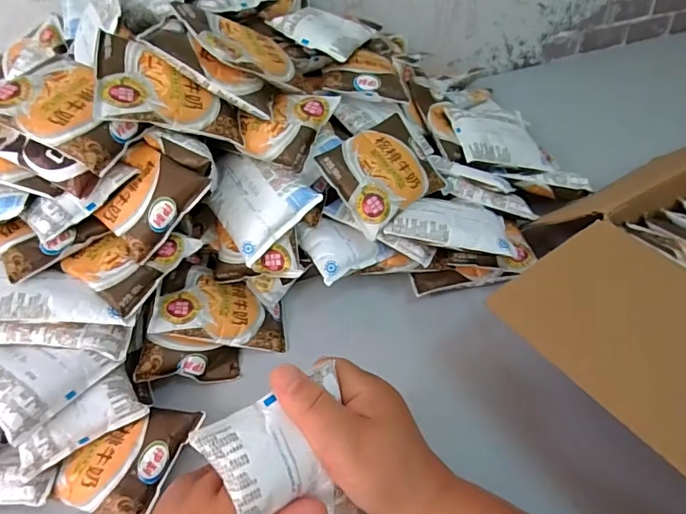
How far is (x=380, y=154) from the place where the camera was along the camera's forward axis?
486mm

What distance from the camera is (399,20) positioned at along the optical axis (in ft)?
2.672

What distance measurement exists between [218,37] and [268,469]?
0.370m

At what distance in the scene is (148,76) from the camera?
16.40 inches

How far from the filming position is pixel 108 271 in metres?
0.409

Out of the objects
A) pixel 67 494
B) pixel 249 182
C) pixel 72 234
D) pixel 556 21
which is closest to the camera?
pixel 67 494

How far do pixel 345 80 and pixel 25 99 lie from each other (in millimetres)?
301

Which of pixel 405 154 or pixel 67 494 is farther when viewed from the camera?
pixel 405 154

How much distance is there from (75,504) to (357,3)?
768 millimetres

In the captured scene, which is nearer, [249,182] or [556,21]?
[249,182]

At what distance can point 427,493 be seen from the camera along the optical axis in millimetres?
269

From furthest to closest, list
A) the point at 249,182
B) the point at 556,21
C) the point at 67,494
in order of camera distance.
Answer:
the point at 556,21 > the point at 249,182 > the point at 67,494

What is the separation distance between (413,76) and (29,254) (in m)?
0.474

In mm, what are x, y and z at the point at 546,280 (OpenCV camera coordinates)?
(166, 19, 387)

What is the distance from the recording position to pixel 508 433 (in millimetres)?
399

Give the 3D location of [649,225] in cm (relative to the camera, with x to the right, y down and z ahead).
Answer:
(29.6, -3.1, 45.7)

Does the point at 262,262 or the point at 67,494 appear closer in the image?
the point at 67,494

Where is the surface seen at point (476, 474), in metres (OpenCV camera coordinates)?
(0.114, 0.186, 0.405)

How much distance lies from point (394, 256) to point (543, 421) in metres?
0.205

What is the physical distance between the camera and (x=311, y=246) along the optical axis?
485mm

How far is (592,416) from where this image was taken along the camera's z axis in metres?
0.359

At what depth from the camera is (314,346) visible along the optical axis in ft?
1.564

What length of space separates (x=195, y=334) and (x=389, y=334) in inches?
7.49
